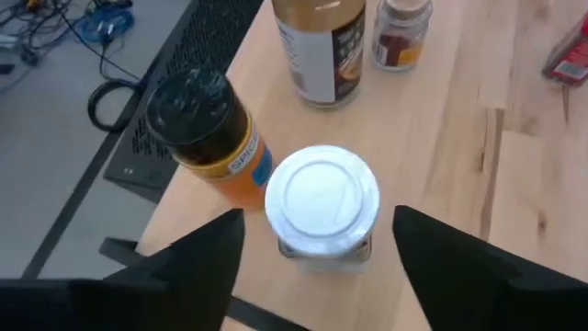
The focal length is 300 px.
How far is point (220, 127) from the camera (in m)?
0.132
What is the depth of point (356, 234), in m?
0.107
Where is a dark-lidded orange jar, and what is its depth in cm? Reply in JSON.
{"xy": [198, 119], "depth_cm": 13.2}
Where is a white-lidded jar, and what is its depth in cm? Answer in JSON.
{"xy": [322, 192], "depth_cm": 11.5}
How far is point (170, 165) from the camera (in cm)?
59.4
